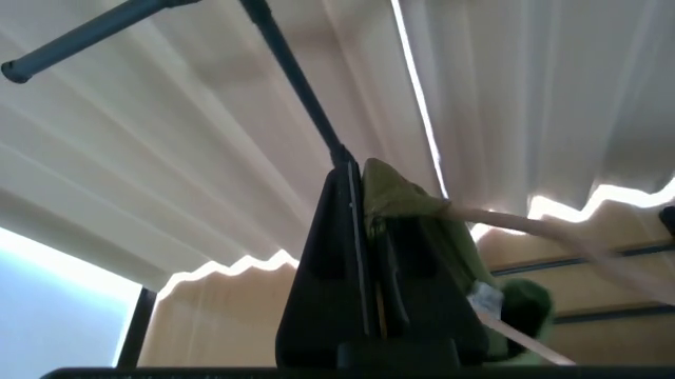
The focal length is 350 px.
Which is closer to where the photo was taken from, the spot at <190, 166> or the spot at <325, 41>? The spot at <325, 41>
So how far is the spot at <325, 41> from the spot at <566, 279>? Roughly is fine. 102 centimetres
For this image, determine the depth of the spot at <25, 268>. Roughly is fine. 124 centimetres
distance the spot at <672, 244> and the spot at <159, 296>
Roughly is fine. 201 centimetres
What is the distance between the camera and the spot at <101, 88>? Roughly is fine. 77 centimetres
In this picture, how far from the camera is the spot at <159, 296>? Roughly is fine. 171 centimetres
